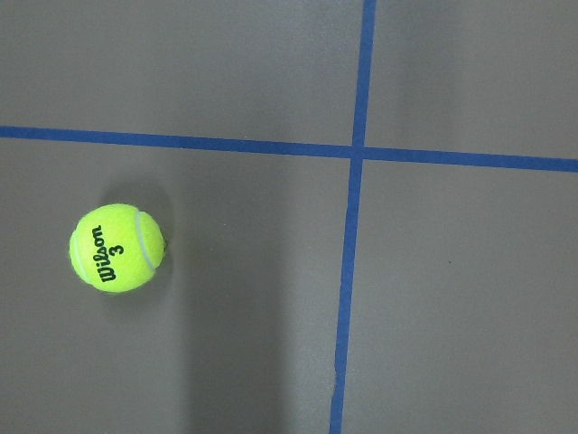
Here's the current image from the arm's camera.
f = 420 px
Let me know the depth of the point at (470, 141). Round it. 33 centimeters.
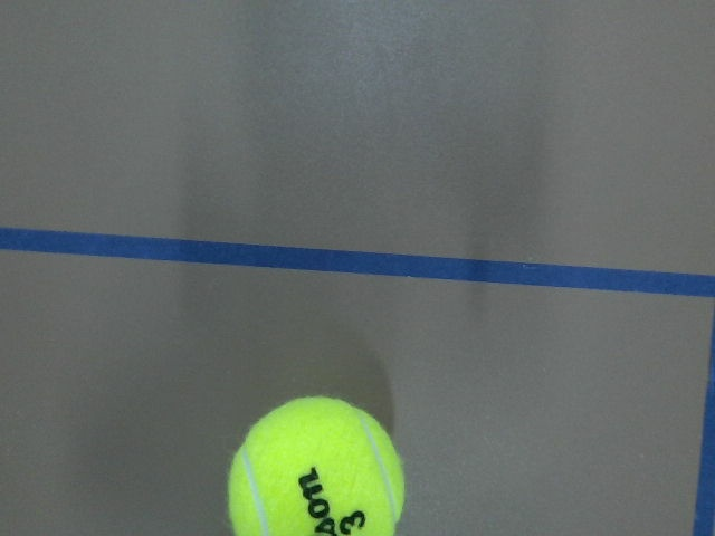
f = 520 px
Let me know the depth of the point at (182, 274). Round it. 24 centimeters.
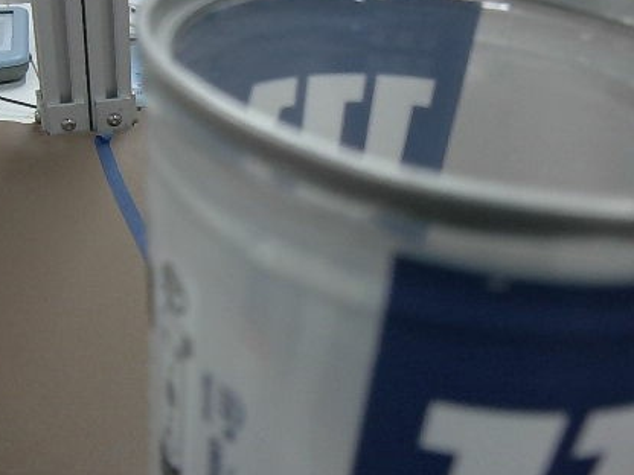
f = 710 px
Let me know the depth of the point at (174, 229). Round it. 12 centimeters.
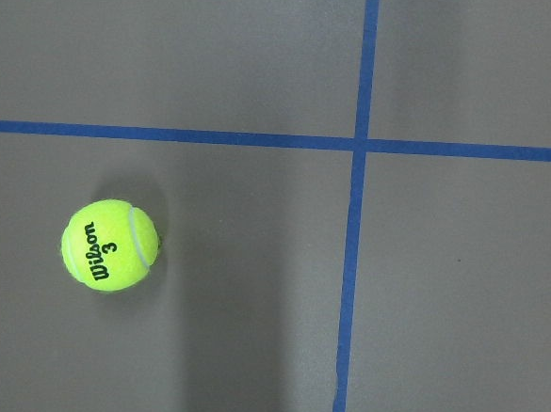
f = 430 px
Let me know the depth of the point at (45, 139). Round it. 37 centimeters.
